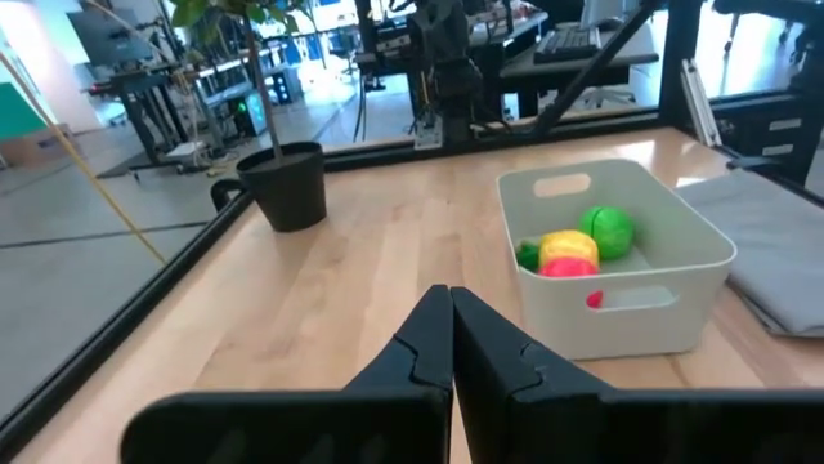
How wide do my fingers need to spread to hold the black plant pot?
Answer:
94 mm or so.
What's the spatial distance between the black plant pot located at [285, 186] and the pale plastic container located at [662, 284]?
Answer:
~434 mm
